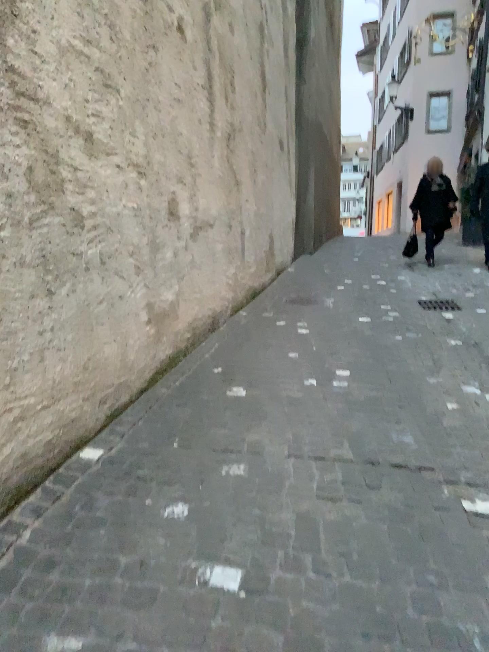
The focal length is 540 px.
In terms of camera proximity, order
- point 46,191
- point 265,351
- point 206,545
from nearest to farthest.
point 206,545, point 46,191, point 265,351

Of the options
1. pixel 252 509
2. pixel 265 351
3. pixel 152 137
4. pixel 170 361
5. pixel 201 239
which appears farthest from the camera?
pixel 201 239

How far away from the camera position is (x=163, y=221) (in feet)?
10.7

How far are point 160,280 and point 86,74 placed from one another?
4.02 ft

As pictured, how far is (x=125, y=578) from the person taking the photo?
162 cm

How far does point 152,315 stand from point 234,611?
191cm

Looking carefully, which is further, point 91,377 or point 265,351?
point 265,351

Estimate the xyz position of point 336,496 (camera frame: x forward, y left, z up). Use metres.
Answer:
(2.06, -0.35, -0.67)

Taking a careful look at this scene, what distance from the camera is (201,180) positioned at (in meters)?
3.97

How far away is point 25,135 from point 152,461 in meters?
1.37

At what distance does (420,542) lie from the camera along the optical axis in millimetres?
1798

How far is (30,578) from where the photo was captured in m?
1.62

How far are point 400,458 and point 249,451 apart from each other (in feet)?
2.14

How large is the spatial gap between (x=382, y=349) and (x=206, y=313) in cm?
134

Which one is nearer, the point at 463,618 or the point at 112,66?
the point at 463,618

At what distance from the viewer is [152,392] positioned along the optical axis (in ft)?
9.91

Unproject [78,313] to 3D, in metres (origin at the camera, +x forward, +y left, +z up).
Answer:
(2.35, 0.71, 0.02)

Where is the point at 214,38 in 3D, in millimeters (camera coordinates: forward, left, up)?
(4309, 235, 2229)

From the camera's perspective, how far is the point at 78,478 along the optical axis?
7.01 feet

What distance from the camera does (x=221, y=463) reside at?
228 cm

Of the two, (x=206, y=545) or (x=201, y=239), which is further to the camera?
(x=201, y=239)

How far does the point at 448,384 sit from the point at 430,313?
1802 mm

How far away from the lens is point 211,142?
4211mm
